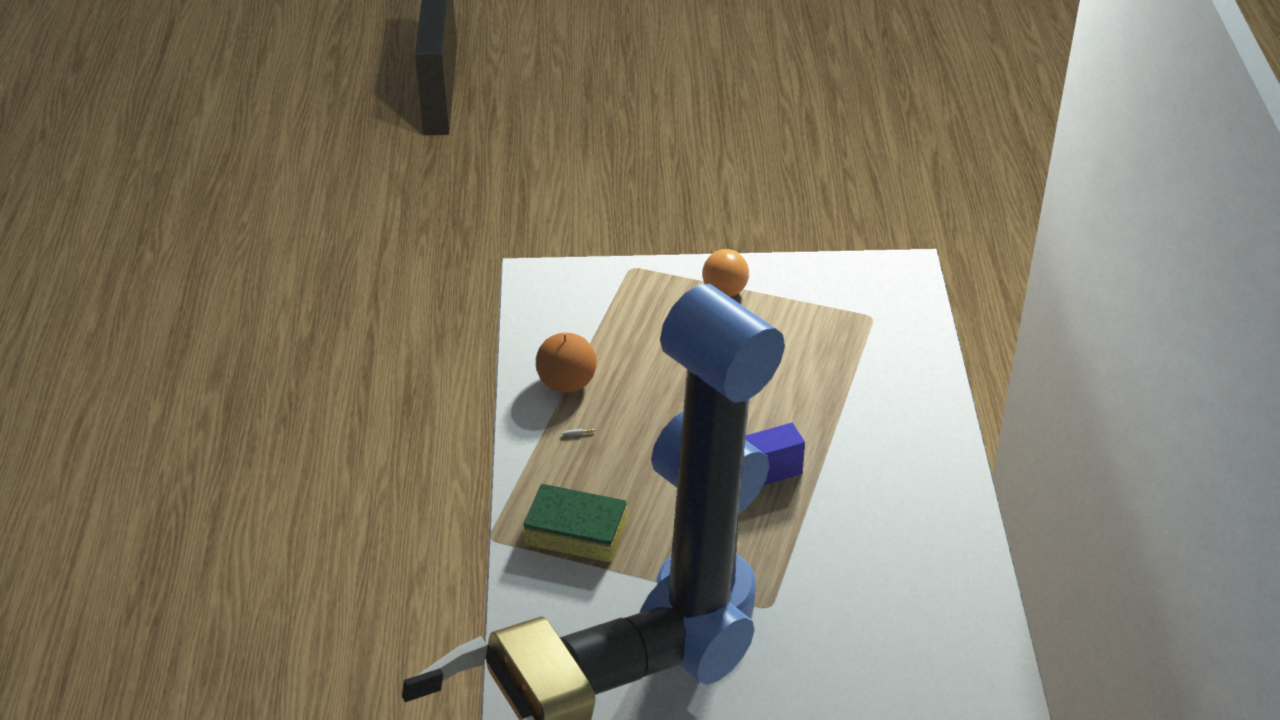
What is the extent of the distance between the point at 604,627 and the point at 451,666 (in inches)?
5.57

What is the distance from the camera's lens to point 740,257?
2102 millimetres

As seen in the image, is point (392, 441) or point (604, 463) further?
point (392, 441)

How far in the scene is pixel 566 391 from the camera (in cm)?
198.5

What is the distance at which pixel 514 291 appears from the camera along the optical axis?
7.014 ft

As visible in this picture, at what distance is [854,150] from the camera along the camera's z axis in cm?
383.8

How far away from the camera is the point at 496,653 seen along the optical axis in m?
1.584

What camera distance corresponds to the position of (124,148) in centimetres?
385.5

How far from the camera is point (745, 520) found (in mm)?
1860

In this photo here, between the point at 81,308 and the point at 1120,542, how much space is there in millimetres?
2269

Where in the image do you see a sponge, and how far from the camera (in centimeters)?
(575, 522), 181.4 centimeters

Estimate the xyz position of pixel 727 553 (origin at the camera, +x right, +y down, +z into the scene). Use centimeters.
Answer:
(7.9, 17.5, 161.0)

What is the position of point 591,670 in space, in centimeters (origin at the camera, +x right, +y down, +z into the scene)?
(-4.3, 27.4, 157.2)

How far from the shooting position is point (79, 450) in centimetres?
317.1

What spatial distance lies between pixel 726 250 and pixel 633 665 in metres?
0.661

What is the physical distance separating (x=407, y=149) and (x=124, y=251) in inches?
25.23

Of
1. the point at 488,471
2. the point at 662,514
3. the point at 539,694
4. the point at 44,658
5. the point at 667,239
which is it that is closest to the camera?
the point at 539,694

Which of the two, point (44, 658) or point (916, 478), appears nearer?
point (916, 478)
